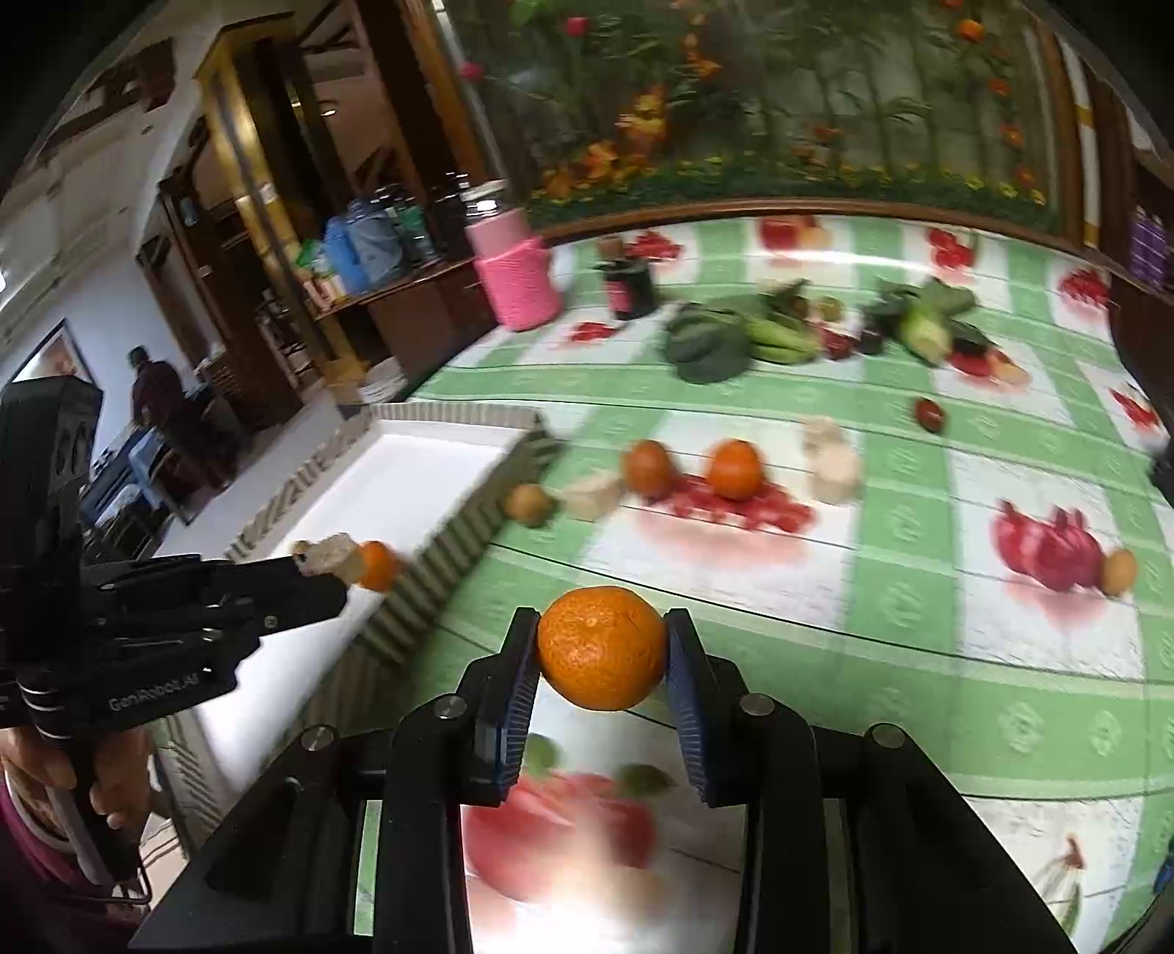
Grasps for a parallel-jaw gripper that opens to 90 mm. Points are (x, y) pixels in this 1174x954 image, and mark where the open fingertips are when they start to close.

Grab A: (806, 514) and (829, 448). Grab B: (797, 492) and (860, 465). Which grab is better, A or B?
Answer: B

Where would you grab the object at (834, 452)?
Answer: [[793, 476], [876, 491]]

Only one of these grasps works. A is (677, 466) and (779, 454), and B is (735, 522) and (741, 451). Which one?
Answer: B

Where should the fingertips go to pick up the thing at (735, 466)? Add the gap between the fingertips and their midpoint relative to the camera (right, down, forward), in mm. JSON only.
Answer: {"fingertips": [[681, 495], [787, 477]], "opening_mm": 59, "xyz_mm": [73, -10, 234]}

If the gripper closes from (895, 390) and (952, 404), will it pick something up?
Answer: No

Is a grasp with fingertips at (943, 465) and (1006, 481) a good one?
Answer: No

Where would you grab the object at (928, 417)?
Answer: [[897, 417], [958, 429]]

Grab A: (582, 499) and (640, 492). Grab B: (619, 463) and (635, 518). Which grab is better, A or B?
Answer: B

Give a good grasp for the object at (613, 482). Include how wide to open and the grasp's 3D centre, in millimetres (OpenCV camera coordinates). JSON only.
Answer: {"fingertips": [[617, 468], [626, 514]], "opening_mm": 39, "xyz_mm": [13, -8, 254]}

